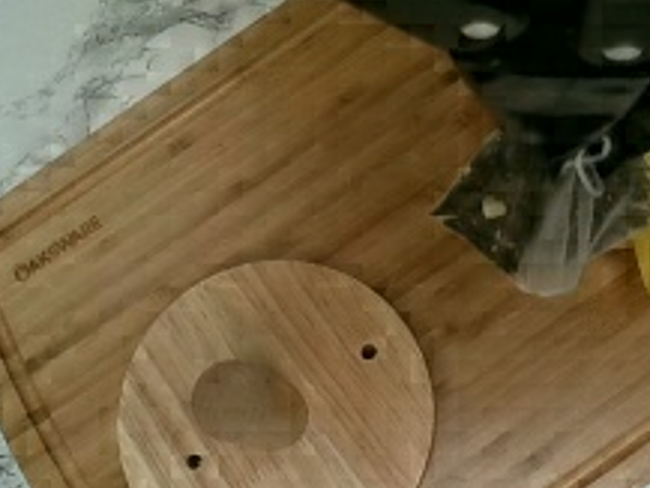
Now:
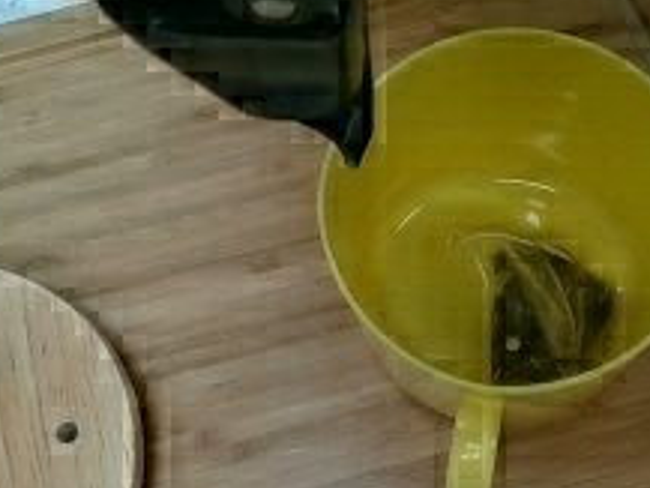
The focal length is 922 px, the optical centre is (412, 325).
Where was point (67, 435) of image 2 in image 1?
[369, 353]
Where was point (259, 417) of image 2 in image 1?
[480, 299]
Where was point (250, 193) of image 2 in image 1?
[404, 145]
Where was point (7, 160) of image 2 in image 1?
[216, 185]
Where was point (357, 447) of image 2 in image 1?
[557, 294]
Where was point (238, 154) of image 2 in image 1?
[383, 120]
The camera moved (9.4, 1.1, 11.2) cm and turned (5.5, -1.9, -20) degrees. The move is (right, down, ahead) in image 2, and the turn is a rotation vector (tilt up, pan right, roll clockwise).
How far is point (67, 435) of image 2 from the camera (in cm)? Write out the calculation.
Match in image 1: (369, 353)
Lens distortion: small
Corrected for the turn = (369, 353) rotated by (-5.5, 1.9, 20) degrees = (376, 429)
Disparity in x = 376 - 67 = 309 px
Pixels from centre = 376 - 412 = -36 px
Depth = (focal length * move right - pixels from centre * move ahead) / disparity = (922 * 9.4 - (-36) * 11.2) / 309 = (8666.8 - (-403.2)) / 309 = 9070 / 309 = 29.4 cm
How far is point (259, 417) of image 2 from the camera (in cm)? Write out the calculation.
Match in image 1: (480, 299)
Lens distortion: small
Corrected for the turn = (480, 299) rotated by (-5.5, 1.9, 20) degrees = (500, 416)
Disparity in x = 500 - 259 = 241 px
Pixels from centre = 500 - 412 = 88 px
Depth = (focal length * move right - pixels from centre * move ahead) / disparity = (922 * 9.4 - 88 * 11.2) / 241 = (8666.8 - 985.6) / 241 = 7681.2 / 241 = 31.9 cm
